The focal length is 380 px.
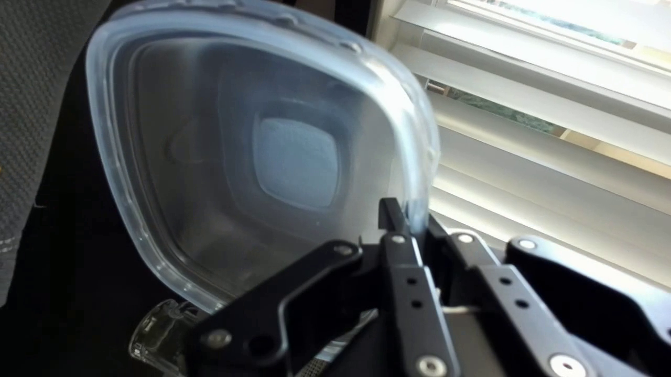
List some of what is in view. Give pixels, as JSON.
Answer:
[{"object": "bowl", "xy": [296, 162]}]

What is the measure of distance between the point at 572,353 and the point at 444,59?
672mm

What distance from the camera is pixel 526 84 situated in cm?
66.4

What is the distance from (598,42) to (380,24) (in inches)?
13.66

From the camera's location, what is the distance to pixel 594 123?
2.154 ft

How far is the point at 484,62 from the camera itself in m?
0.66

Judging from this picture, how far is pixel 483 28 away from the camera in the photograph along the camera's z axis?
624mm

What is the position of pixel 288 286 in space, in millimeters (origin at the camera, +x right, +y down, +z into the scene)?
(-13, 26, 103)

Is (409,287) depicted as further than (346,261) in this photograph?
No

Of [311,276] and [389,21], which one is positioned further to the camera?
[389,21]

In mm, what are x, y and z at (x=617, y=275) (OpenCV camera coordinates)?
(78, 24, 107)

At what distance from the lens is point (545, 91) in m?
0.66

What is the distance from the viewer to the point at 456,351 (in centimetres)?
8.2

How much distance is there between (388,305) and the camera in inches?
3.60

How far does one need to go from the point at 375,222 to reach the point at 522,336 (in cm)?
13.8

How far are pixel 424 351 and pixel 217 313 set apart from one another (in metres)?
0.05

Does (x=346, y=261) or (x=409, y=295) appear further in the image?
(x=346, y=261)

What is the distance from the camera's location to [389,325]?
85 mm
